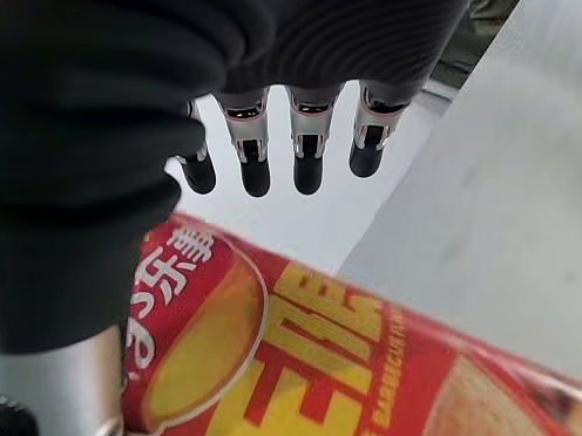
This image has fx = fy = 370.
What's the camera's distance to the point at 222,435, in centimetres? 7.7 centimeters.
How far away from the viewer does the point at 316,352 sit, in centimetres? 9.0 centimeters.
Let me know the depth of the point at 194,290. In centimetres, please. 9.6 centimeters.
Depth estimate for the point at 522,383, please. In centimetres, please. 8.8 centimeters.
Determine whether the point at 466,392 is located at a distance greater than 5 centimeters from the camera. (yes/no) Yes.
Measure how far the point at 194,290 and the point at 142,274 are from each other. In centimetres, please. 1.6 centimeters.
